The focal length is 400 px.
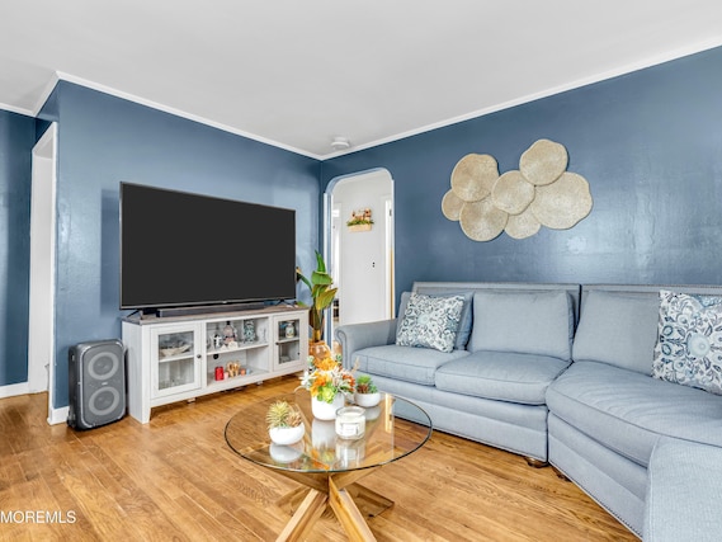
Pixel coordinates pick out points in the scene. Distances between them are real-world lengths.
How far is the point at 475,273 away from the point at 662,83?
5.93ft

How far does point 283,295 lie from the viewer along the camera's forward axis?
404cm

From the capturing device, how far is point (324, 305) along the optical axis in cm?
444

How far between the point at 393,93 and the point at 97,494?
313 cm

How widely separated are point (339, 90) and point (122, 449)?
285 cm

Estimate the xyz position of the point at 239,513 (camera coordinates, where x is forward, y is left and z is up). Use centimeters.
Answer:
(174, 53, -105)

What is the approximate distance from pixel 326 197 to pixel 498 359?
3.01m

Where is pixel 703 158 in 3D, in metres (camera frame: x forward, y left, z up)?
(2.52, -2.11, 0.70)

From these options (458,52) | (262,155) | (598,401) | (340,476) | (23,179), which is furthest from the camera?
(262,155)

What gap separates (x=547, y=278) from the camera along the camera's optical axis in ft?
10.2

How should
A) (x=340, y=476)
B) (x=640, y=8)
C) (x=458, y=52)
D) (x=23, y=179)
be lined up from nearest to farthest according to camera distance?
(x=340, y=476) → (x=640, y=8) → (x=458, y=52) → (x=23, y=179)

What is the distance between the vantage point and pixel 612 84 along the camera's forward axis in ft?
9.35

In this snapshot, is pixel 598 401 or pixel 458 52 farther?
pixel 458 52

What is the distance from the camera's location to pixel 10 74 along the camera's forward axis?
277 cm

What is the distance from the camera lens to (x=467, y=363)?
8.27ft

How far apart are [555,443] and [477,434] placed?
46 cm

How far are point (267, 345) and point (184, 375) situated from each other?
787mm

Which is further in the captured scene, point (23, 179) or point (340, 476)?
point (23, 179)

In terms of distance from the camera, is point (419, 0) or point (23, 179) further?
point (23, 179)

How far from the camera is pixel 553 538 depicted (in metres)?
1.58

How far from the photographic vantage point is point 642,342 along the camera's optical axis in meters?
2.26

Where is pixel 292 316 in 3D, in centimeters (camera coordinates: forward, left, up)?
(394, 67, -45)

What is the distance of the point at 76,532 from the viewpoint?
1.61 m
